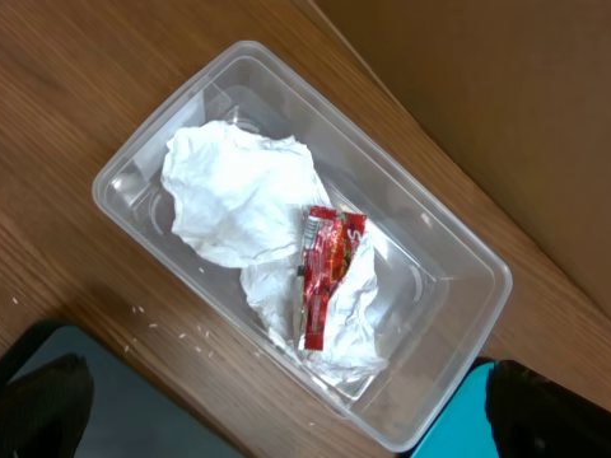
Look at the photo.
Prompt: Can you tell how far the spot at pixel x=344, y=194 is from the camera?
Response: Approximately 44.4 cm

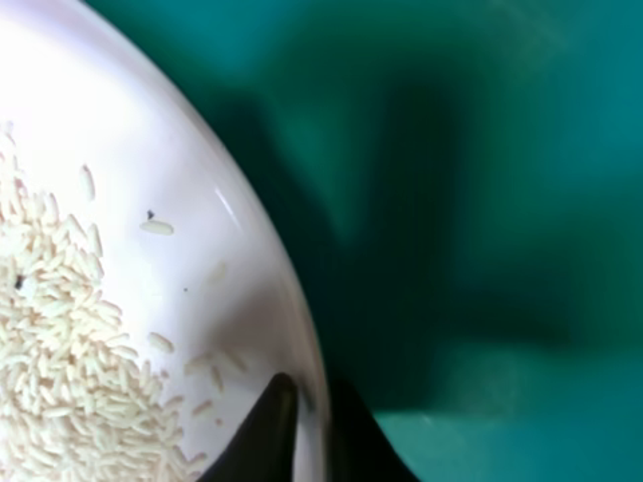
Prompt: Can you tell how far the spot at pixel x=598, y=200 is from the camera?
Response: Approximately 8.0 cm

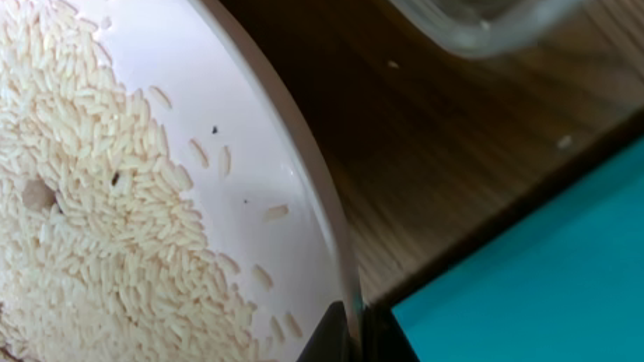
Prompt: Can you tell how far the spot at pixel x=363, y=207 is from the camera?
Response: Approximately 22.9 cm

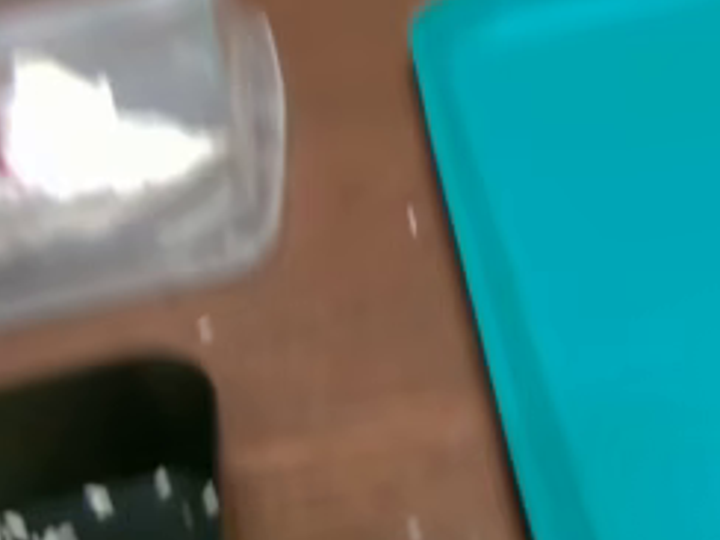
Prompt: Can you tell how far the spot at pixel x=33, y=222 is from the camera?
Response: Approximately 33.9 cm

